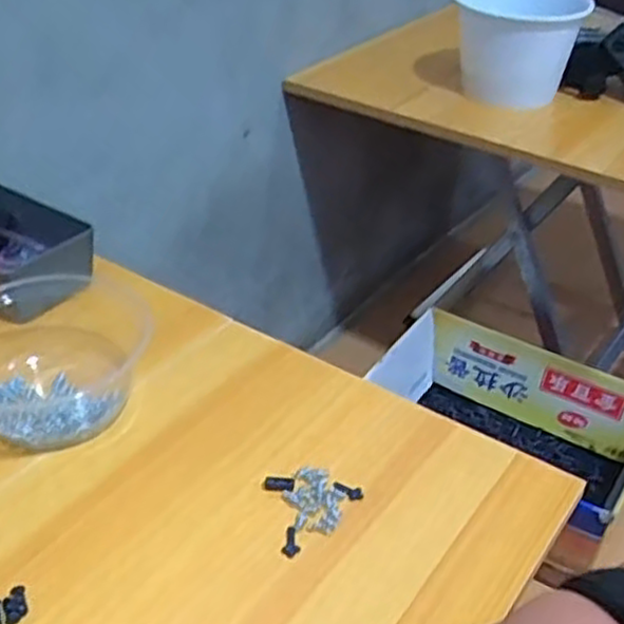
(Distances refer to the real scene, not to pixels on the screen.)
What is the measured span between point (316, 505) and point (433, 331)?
29.79 inches

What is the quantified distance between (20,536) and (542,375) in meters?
0.84

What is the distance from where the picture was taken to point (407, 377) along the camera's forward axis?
124.7 cm

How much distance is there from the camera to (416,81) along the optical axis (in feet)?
3.50

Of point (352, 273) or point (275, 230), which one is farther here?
point (352, 273)

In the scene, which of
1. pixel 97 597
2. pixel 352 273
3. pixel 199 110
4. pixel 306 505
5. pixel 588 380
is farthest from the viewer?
pixel 352 273

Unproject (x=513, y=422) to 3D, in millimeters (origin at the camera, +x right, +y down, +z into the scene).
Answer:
(313, 172, 1166)

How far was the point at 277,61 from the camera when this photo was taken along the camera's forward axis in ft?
3.39

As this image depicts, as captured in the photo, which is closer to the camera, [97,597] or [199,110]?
[97,597]

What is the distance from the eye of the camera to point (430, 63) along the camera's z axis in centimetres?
108.7

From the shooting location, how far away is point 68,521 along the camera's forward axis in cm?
45.6

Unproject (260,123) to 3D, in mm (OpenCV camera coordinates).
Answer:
(-65, -242, 1035)

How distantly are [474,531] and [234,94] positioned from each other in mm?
694

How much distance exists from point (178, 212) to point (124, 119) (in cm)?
15.5

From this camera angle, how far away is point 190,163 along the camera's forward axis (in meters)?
0.97

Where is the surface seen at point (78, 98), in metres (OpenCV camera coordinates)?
(-0.230, -0.209, 0.806)

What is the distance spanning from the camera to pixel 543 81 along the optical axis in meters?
0.97

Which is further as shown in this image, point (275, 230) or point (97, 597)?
point (275, 230)

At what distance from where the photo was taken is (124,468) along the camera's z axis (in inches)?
19.28

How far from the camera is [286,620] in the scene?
40.2 cm

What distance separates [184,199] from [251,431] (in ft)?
1.75

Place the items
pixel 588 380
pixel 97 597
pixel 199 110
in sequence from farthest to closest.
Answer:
pixel 588 380
pixel 199 110
pixel 97 597

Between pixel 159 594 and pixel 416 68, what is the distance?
86.1 centimetres
